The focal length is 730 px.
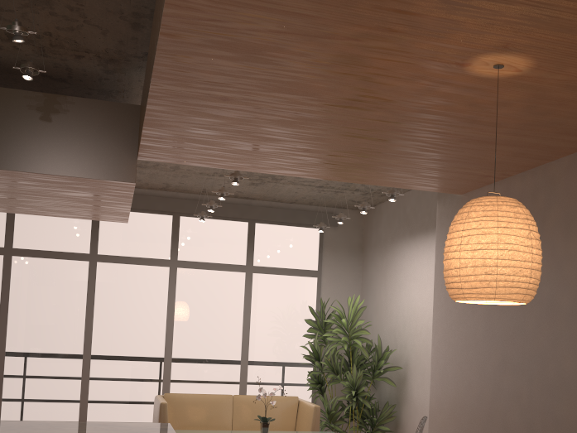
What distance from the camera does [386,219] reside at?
9617 millimetres

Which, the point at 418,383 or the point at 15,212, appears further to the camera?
the point at 418,383

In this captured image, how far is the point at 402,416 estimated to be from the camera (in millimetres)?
8431

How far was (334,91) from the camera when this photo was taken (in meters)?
3.69

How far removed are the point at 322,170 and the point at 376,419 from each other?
407 centimetres

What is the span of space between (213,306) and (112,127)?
4.76 m

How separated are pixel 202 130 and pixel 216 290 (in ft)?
18.1

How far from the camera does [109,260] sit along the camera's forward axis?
31.3 feet

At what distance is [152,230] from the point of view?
974cm

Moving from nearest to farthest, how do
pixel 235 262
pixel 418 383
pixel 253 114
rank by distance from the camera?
pixel 253 114, pixel 418 383, pixel 235 262

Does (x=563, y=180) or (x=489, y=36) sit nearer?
(x=489, y=36)

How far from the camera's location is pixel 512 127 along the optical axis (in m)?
4.11

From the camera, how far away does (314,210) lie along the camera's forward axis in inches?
406

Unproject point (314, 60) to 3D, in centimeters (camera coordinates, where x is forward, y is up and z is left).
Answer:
(330, 68, -12)

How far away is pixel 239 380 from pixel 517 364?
215 inches

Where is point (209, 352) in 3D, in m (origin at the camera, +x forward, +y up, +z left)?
(9.67, -1.81, 1.06)

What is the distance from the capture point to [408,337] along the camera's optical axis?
8.51 metres

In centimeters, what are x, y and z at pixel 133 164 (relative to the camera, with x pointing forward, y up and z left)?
(540, 37, 112)

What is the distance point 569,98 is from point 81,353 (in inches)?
290

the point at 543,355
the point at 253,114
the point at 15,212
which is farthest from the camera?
the point at 15,212

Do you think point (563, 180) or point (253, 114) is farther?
point (563, 180)

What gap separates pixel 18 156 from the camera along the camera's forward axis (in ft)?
17.1

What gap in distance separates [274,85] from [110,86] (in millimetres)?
2470
